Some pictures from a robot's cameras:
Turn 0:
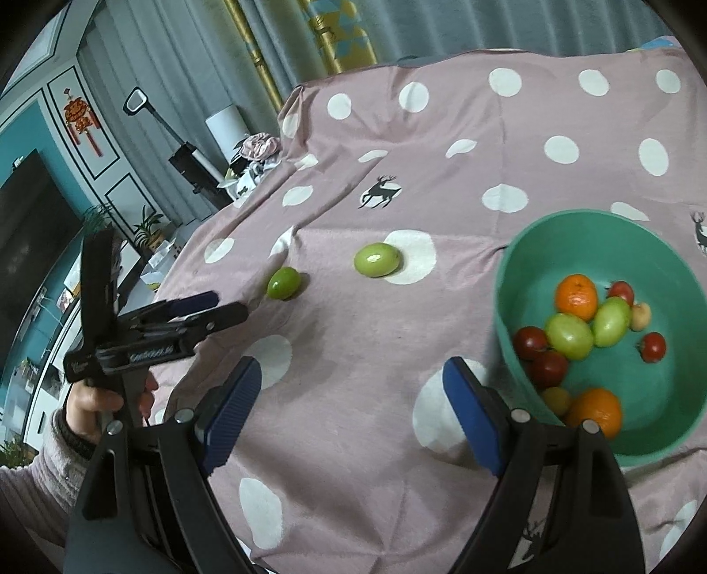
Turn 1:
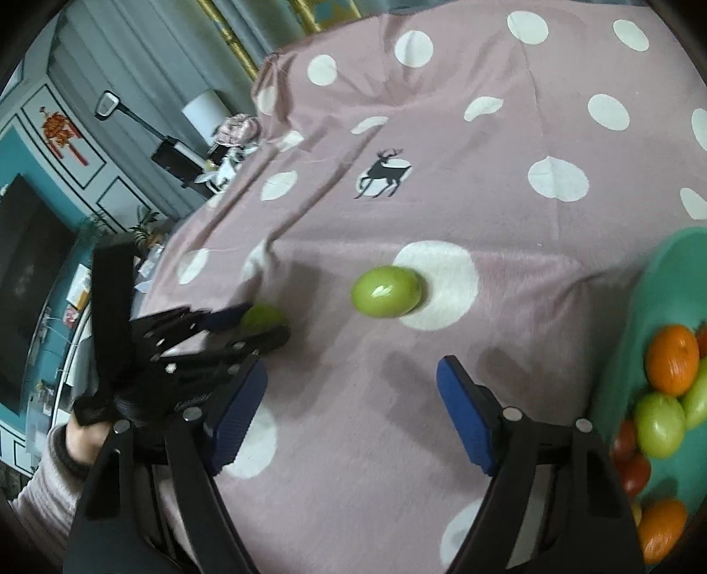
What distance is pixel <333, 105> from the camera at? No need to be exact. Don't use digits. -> Forty-five centimetres.
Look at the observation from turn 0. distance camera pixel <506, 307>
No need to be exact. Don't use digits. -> Eighteen centimetres.
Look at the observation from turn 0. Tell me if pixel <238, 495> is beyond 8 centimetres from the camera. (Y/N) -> Y.
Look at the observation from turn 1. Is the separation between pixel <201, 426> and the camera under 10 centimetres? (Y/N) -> Y.
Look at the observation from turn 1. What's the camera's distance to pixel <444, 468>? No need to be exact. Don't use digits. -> Twelve centimetres.
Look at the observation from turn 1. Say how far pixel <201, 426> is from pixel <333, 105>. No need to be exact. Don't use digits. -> Fifty-six centimetres.
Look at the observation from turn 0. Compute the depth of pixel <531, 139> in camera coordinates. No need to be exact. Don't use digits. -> Thirty-six centimetres.
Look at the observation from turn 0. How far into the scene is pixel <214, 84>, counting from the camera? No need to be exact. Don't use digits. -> Ninety-five centimetres.
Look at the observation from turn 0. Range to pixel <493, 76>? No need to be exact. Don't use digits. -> Thirty-six centimetres.
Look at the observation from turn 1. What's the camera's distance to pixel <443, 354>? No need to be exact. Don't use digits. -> Seventeen centimetres.
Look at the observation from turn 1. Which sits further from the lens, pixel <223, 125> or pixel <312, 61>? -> Pixel <223, 125>.
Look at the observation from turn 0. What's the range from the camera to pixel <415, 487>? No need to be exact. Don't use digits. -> Thirteen centimetres.
